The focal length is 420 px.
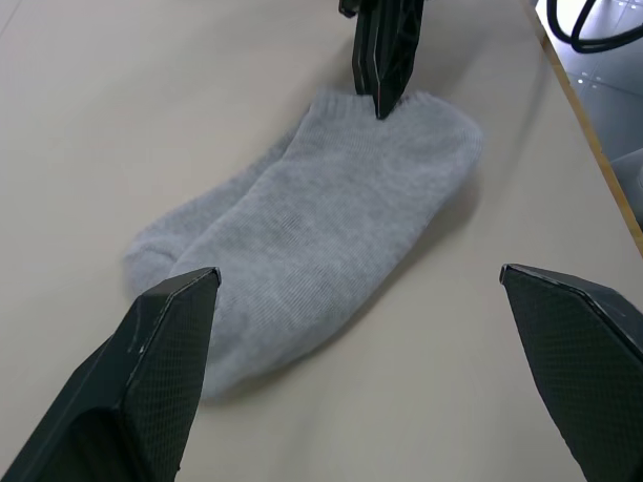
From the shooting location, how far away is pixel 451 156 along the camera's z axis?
0.203 metres

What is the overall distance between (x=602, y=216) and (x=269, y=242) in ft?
0.516

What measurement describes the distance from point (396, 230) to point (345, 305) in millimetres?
43

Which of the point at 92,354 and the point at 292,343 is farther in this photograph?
the point at 292,343

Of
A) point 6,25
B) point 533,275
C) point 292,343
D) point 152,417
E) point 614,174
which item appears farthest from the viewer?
point 6,25

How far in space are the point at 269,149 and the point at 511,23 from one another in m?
0.194

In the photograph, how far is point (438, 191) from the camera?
0.636ft

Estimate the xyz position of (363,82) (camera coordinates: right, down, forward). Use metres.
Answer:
(0.022, -0.085, 0.222)

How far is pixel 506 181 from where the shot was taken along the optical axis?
0.671 feet

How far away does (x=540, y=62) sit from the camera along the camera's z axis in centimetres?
25.8

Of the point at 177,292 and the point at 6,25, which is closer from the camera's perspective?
the point at 177,292

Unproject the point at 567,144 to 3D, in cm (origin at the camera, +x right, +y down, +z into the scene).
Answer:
(13.1, -5.1, 22.1)

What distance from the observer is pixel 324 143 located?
0.703ft

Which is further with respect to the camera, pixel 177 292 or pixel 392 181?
pixel 392 181

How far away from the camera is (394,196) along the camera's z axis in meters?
0.194

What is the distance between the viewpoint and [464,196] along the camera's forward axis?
0.651ft

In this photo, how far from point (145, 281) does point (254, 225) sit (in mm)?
53

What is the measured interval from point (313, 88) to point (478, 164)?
10.2 cm

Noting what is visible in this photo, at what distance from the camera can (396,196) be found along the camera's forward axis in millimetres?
193

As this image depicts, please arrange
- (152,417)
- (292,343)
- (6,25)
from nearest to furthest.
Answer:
(152,417), (292,343), (6,25)

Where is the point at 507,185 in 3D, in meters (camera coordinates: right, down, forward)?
(0.091, -0.027, 0.203)

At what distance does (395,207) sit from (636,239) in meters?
0.113

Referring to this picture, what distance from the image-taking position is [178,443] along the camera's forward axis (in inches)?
2.84
